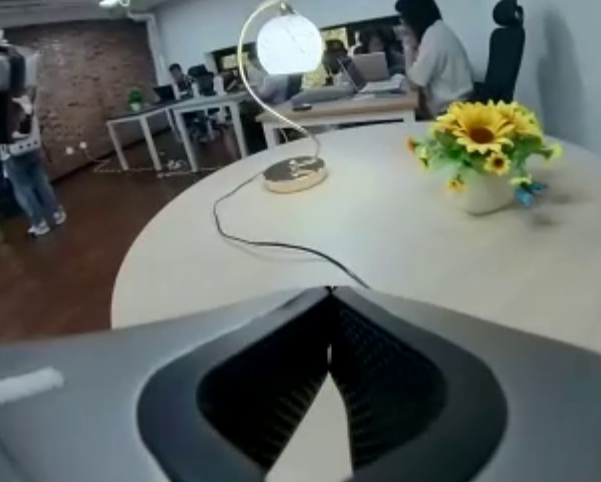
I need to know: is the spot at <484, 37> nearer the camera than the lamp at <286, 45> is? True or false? False
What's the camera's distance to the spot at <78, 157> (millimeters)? About 4060 millimeters
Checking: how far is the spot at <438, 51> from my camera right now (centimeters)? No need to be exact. About 113 centimeters
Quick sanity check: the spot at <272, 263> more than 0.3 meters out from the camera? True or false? True
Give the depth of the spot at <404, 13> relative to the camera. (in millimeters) About 1153 millimeters
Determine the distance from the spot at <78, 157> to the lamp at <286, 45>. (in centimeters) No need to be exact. About 500 centimeters
